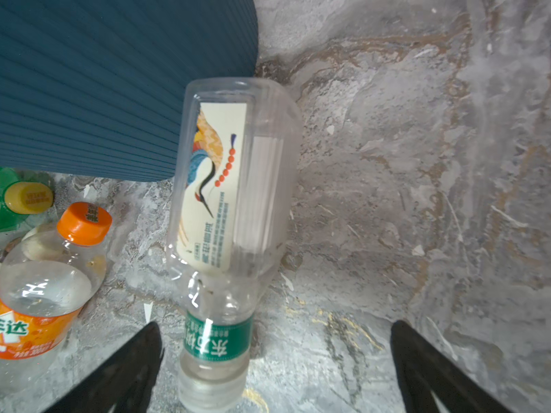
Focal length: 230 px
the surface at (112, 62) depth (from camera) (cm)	9.1
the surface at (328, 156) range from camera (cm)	15.2
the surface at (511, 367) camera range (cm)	11.6
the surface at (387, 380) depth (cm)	13.3
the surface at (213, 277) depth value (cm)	11.1
